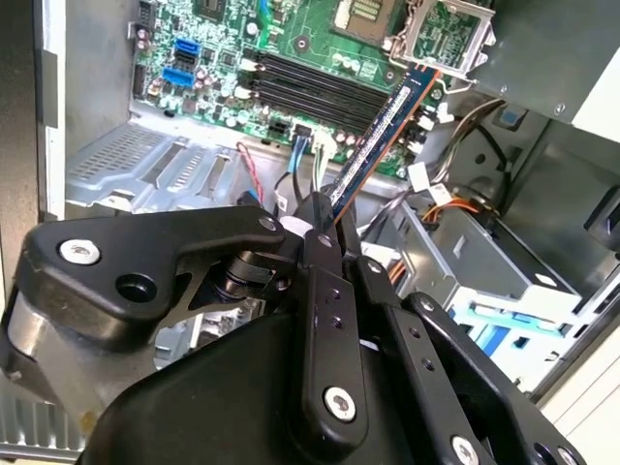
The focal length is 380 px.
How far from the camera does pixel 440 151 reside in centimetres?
35.1

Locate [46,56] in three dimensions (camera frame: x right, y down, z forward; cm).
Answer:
(-10.8, -7.2, 15.6)

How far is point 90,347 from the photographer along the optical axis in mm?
65

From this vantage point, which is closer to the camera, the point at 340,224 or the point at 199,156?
the point at 340,224

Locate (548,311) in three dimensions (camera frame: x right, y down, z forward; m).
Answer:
(0.156, 0.052, 0.246)

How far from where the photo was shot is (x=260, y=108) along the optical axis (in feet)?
1.038

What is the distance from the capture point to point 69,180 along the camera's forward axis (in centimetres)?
21.1

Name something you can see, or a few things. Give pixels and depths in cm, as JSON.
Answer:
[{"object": "silver CPU socket", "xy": [441, 34], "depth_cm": 29.5}, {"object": "ram", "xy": [383, 126], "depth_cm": 13.9}]

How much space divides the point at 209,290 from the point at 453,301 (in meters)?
0.186

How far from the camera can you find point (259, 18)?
0.285 m

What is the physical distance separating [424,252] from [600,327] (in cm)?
12.0

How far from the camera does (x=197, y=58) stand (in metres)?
0.293

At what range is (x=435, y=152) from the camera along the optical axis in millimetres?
352

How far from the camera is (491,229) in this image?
0.316m

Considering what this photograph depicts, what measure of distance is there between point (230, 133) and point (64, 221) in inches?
10.82

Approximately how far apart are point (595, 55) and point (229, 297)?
0.213 metres

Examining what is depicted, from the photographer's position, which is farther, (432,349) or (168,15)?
(168,15)

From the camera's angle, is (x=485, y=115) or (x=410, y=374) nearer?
(x=410, y=374)
